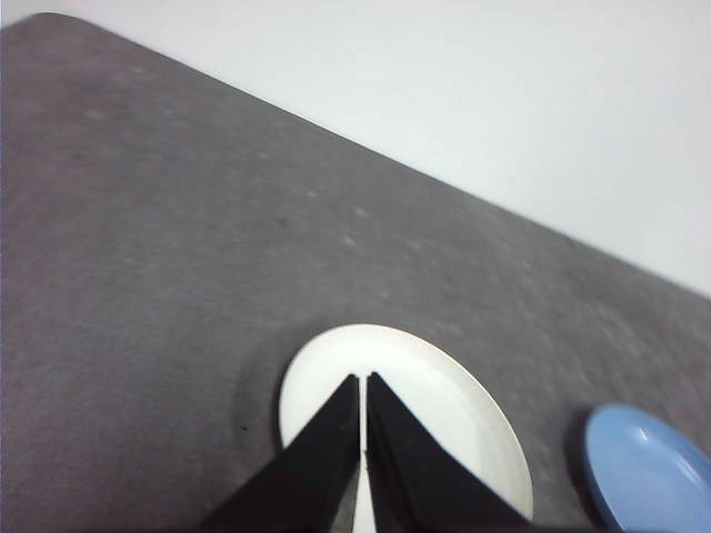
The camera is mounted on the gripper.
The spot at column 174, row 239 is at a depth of 43.2 centimeters.
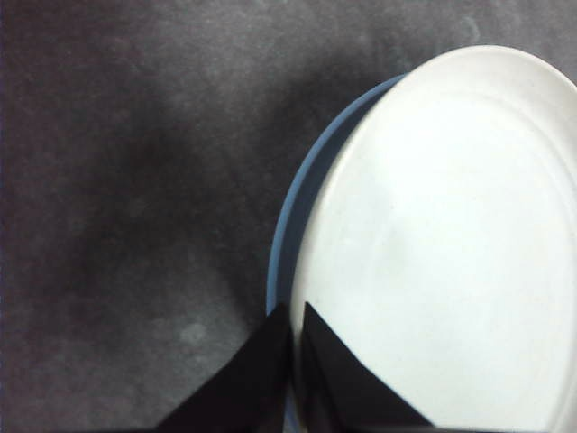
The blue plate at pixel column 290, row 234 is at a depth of 13.3 centimeters.
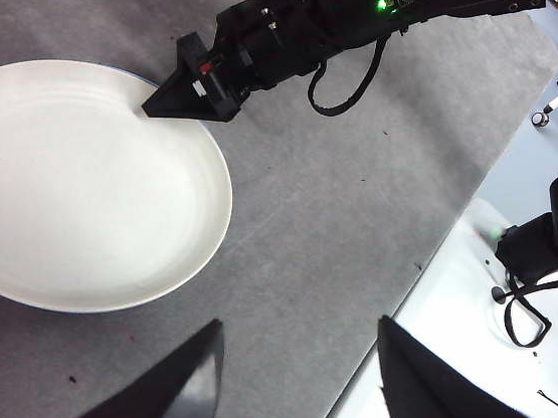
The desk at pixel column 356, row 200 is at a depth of 46.0 centimeters.
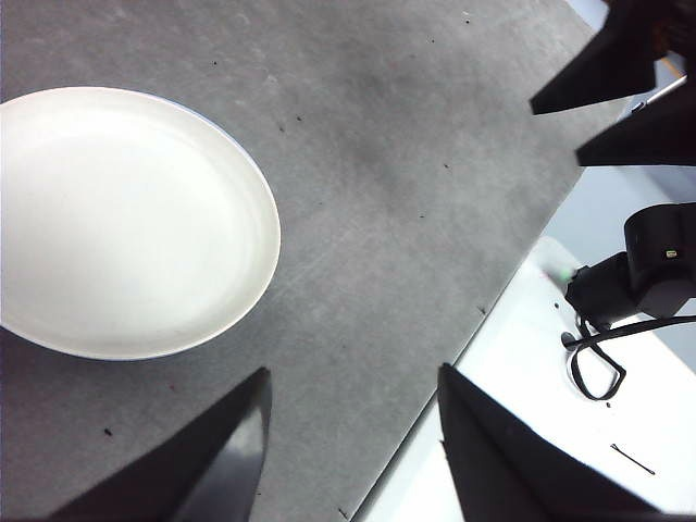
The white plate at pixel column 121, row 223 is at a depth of 33.8 centimeters.
